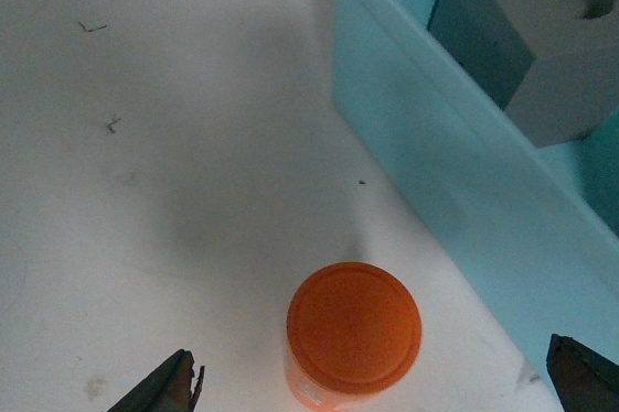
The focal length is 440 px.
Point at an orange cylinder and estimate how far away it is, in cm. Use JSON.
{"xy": [353, 324], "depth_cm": 14.6}
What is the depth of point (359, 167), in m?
0.274
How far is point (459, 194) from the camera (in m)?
0.200
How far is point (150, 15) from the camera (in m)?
0.312
